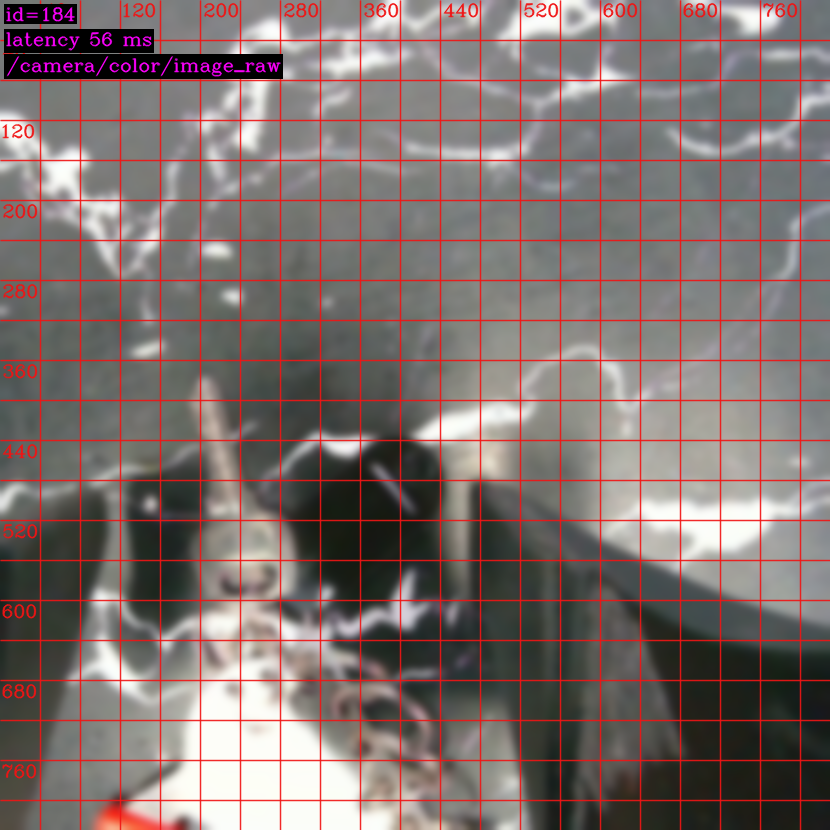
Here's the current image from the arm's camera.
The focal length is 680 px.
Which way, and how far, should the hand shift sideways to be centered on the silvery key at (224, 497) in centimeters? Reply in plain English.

The lateral offset of the silvery key at (224, 497) from the gripper fingertips is 1.6cm to the left.

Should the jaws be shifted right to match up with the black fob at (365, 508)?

yes

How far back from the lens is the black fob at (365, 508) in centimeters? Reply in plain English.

The camera is separated from the black fob at (365, 508) by 15.5cm.

